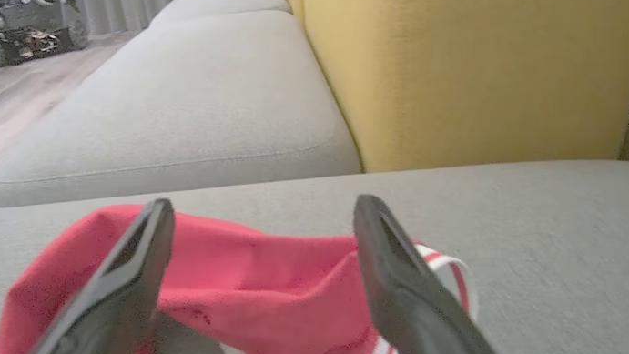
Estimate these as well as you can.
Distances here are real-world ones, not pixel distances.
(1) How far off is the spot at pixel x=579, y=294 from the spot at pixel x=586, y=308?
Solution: About 1.1 centimeters
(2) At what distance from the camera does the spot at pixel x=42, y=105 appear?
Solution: About 198.8 centimeters
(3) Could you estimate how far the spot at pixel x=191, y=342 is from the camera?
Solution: About 26.9 centimeters
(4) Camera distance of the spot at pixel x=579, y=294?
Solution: About 30.3 centimeters
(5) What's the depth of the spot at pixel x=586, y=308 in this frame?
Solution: About 29.3 centimeters
